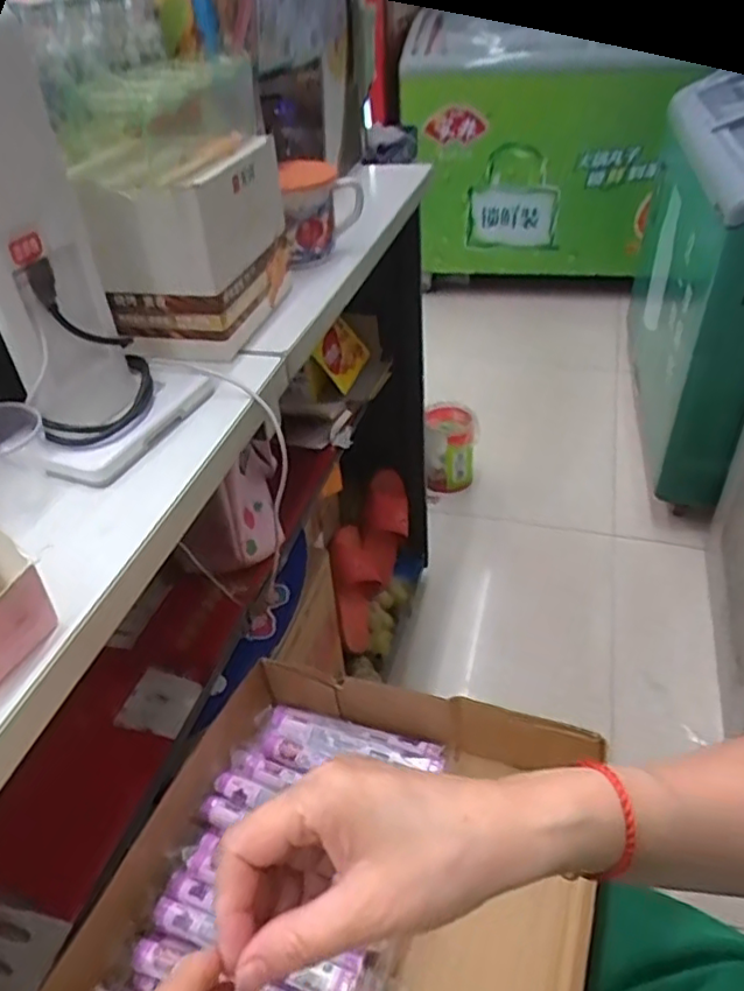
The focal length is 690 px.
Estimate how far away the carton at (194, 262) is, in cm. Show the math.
Edge pixels: (180, 182), (224, 362)
Actual span ≈ 15.7 cm
Span in the image = √((224 − 180)² + (362 − 182)²) = 185 px
Distance from the camera = focal length × actual span / span in the image = 690 × 15.7 / 185 = 58.6 cm
